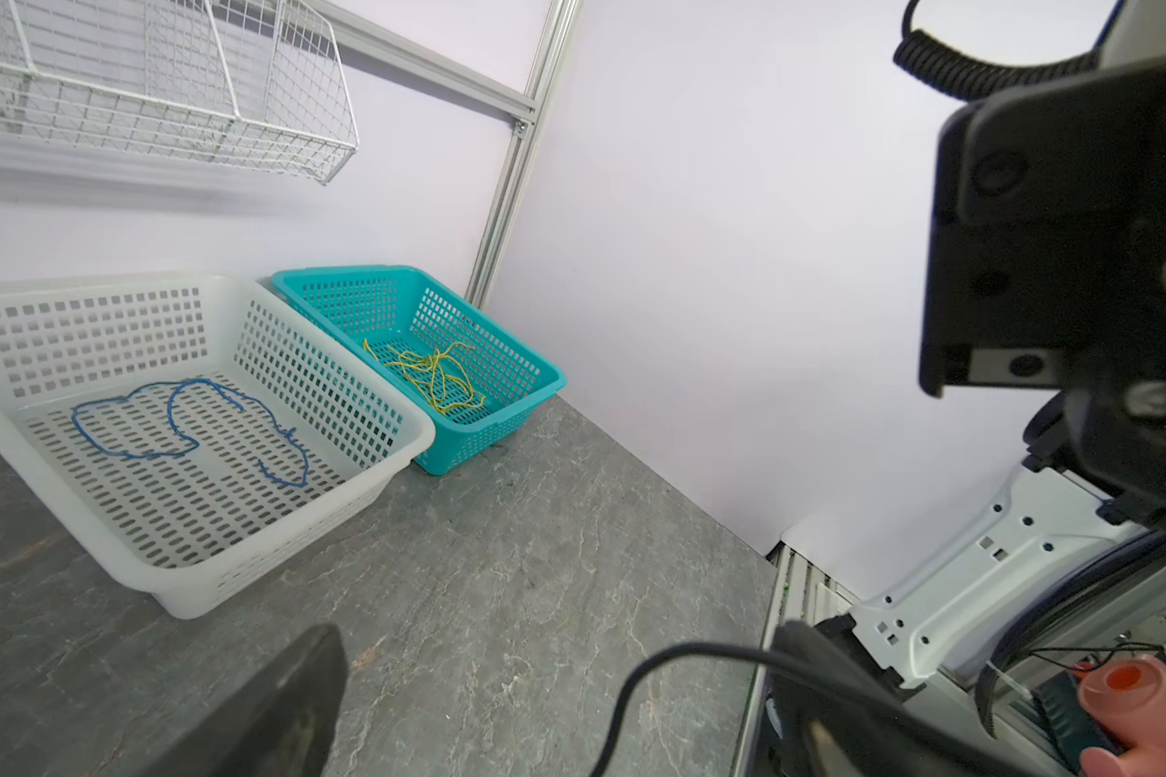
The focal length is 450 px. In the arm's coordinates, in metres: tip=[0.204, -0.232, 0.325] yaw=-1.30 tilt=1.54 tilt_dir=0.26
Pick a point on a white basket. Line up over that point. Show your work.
White basket: pixel (186, 525)
Where the gripper would land: below the picture
Error right in the picture ≈ -0.222 m
Error up in the picture ≈ 0.242 m
Picture right, in the arm's axes = (cos(yaw), sin(yaw)) = (cos(-1.30), sin(-1.30)) = (0.267, -0.964)
Picture up, in the arm's axes = (-sin(yaw), cos(yaw)) = (0.964, 0.267)
Move = error right × picture right + error up × picture up = -0.222 × (0.267, -0.964) + 0.242 × (0.964, 0.267) = (0.174, 0.279) m
Goal = tip + move = (0.204, -0.232) + (0.174, 0.279) = (0.378, 0.047) m
Distance to move = √(0.174² + 0.279²) = 0.329 m
Lined up before the move (within 0.02 m)? 0.329 ≥ 0.02, so no
